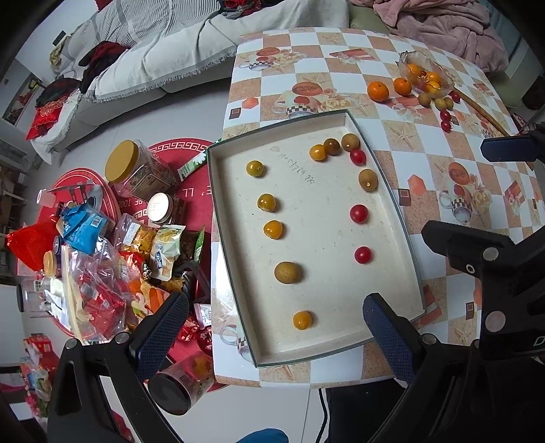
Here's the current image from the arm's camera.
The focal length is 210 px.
In this image, the depth of the checked tablecloth at (402, 143) is roughly 27 cm.
Between the surface at (184, 209) and the surface at (375, 184), the lens is nearest to the surface at (375, 184).
The distance between the lens and the surface at (154, 146) is 59 cm.
In this image, the depth of the surface at (165, 115) is roughly 109 cm.
With the surface at (356, 245) set to zero depth, the surface at (277, 139) sits at 4 cm.
The surface at (183, 102) sits 108 cm from the camera.
The estimated distance from the surface at (183, 102) to the checked tablecloth at (402, 143) is 133 cm.
The real-world distance between the surface at (277, 139) and the surface at (356, 245) is approximately 19 cm.
